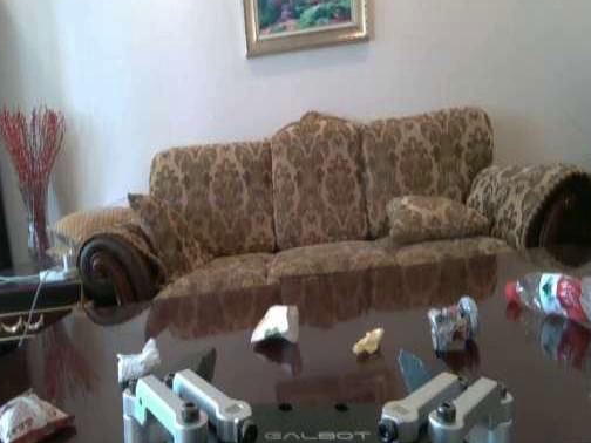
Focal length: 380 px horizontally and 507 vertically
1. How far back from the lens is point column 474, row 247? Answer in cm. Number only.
165.5
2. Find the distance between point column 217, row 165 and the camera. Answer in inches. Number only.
90.3
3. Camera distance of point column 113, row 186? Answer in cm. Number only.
260.9
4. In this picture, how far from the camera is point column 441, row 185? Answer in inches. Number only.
86.6
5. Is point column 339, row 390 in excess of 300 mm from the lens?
yep
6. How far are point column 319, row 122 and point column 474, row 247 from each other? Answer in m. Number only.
1.064
